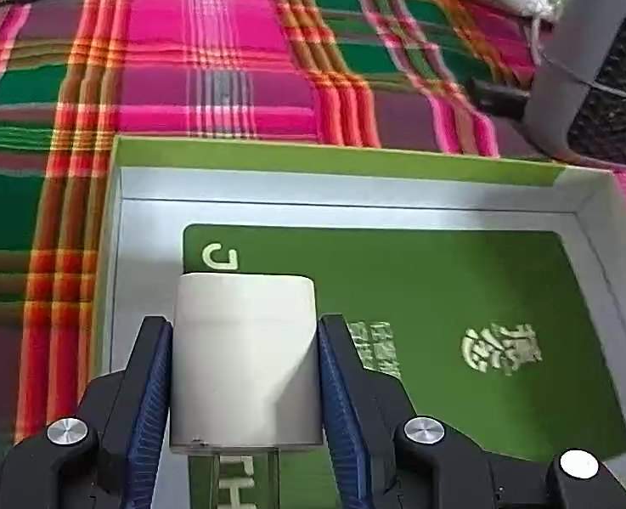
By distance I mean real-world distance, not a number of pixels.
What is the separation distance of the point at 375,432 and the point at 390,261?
138 millimetres

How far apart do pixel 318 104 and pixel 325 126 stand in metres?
0.013

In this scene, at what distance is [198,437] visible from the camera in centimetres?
10.0

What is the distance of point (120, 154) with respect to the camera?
0.580 ft

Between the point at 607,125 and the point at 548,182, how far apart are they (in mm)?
68

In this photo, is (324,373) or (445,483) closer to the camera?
(445,483)

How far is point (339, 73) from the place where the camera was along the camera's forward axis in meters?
0.287

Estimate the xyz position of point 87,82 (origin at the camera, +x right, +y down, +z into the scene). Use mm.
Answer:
(-108, -82, 225)

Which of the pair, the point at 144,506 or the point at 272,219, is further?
the point at 272,219

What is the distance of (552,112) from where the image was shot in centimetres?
26.3

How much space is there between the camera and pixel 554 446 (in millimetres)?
187

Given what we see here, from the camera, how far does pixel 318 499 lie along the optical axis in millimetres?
156

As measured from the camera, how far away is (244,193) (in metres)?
0.206

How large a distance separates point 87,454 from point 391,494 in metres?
0.046

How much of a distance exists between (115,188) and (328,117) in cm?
12.1

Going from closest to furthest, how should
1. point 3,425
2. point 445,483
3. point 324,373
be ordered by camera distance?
point 445,483 → point 324,373 → point 3,425

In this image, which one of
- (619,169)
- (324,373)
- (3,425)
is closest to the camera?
(324,373)

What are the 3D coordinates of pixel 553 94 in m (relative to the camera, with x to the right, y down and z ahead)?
(0.135, -0.083, 0.258)

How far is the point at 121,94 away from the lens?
22.8 centimetres

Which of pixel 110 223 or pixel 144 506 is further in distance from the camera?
pixel 110 223

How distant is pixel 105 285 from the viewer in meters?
0.154

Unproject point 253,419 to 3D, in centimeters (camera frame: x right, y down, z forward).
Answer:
(-1.1, 3.4, 10.3)

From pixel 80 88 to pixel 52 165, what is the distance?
49 millimetres
